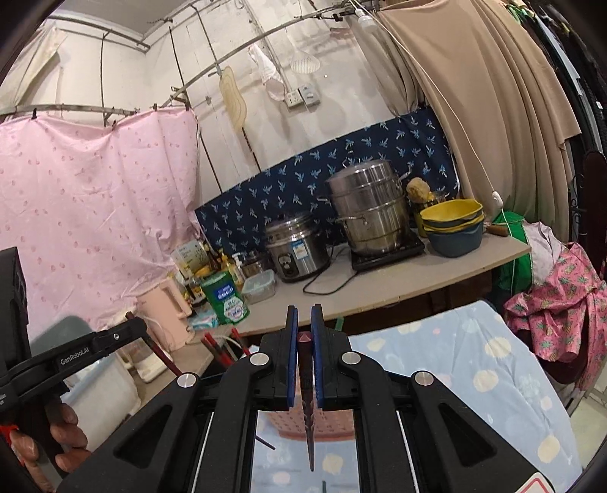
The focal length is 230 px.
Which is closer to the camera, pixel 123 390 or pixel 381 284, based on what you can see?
pixel 123 390

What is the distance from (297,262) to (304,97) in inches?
34.93

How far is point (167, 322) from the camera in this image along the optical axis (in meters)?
0.707

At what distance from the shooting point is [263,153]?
48.62 inches

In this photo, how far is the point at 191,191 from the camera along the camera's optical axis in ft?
4.095

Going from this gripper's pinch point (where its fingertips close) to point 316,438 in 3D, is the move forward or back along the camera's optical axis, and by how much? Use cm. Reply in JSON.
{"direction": "forward", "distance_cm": 18.4}

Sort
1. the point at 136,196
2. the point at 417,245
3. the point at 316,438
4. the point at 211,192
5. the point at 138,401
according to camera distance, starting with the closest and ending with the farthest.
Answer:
the point at 316,438 → the point at 138,401 → the point at 417,245 → the point at 136,196 → the point at 211,192

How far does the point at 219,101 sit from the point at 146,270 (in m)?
1.067

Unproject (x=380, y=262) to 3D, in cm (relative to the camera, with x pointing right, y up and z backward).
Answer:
(27.2, -2.9, -82.3)

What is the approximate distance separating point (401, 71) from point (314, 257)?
40.12 inches

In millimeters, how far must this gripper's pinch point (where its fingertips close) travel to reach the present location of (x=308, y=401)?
46

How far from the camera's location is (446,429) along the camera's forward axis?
0.138 ft

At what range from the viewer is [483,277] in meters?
0.664

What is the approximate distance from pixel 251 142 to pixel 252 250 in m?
0.637

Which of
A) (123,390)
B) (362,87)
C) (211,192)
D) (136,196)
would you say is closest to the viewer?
(123,390)

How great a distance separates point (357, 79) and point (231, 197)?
976 mm

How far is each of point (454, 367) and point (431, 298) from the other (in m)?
0.431

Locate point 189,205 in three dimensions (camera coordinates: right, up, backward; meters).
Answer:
(-0.683, 0.295, -1.259)

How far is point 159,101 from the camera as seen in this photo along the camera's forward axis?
108.7 centimetres

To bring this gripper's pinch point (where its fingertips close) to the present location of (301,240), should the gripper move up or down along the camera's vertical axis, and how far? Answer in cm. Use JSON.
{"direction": "up", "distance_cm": 9.5}

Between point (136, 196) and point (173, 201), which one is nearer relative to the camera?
point (136, 196)

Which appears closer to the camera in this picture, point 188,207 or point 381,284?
point 381,284

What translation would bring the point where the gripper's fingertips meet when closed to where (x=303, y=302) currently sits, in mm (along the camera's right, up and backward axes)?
(-7, -129, -680)

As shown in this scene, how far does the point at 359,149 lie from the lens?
103.7 centimetres

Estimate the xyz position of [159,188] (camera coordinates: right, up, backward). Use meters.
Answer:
(-0.760, 0.347, -1.026)

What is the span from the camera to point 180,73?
1.099 metres

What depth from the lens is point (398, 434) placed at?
44 millimetres
